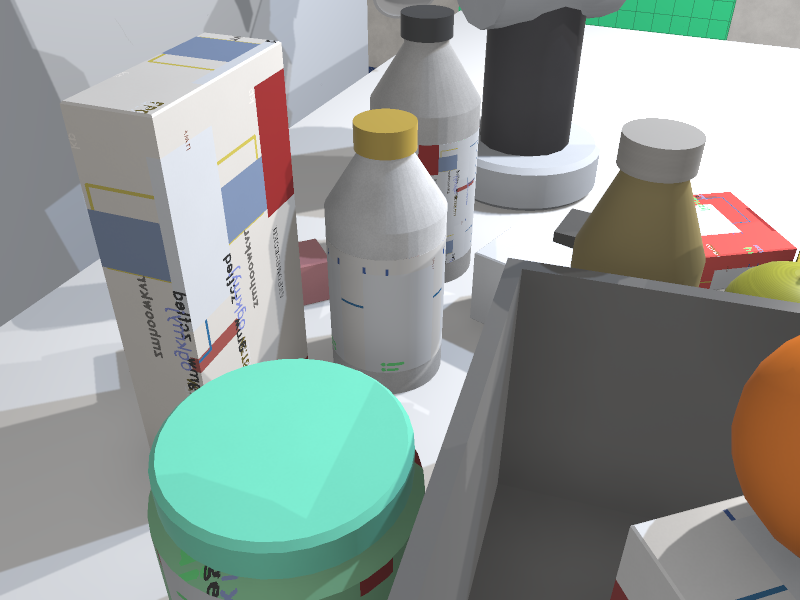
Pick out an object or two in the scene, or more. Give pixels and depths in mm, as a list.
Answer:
- bottle (386, 255): 352 mm
- jar (284, 486): 212 mm

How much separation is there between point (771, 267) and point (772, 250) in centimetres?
9.8

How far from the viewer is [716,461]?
0.996ft

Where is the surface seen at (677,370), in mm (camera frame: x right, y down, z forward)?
(105, 27, 285)

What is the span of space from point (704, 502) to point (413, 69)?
267mm

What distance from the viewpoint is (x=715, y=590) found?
21.5 centimetres

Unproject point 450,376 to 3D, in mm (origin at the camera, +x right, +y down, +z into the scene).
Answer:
(28, 42, 414)

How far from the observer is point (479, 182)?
56.8 centimetres

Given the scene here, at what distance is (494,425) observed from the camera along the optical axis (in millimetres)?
281

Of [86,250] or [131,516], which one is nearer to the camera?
[131,516]

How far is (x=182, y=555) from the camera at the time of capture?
21.2cm

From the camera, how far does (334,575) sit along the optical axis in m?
0.207

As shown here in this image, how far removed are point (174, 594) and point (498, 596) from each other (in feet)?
0.440

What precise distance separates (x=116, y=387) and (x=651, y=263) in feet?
0.924

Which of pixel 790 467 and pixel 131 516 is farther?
pixel 131 516

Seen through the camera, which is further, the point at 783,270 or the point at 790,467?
the point at 783,270

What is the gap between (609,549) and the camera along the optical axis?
31.8cm

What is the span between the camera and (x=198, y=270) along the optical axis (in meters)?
0.284
